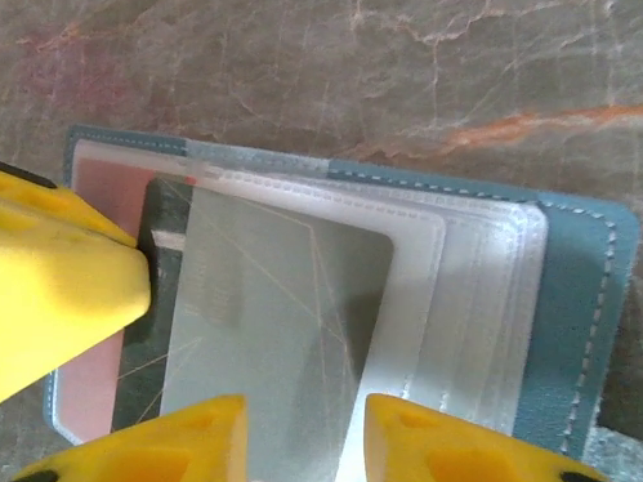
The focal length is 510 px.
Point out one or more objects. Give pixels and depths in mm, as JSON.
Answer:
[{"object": "grey translucent card", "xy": [275, 324], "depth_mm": 115}]

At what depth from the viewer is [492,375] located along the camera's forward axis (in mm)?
95

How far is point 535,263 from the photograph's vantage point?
9.3 cm

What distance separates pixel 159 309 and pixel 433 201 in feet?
0.251

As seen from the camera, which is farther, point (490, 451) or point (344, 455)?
point (344, 455)

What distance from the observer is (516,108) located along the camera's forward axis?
11.6cm

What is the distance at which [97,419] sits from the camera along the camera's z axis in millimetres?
146

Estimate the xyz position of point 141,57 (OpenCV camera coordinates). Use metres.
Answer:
(-0.070, -0.072, 0.192)

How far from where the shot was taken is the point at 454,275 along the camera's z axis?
9.8cm

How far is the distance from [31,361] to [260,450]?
0.173 feet

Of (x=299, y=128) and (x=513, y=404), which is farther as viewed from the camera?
(x=299, y=128)

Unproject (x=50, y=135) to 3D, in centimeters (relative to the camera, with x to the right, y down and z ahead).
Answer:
(-11.8, -4.6, 21.4)

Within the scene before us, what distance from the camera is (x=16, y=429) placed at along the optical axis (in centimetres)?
18.7

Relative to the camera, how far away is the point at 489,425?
95 millimetres

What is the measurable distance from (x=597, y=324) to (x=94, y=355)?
0.130 metres

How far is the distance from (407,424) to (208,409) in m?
0.032

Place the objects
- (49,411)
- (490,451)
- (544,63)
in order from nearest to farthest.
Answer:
(490,451)
(544,63)
(49,411)

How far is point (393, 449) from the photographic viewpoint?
0.234 ft
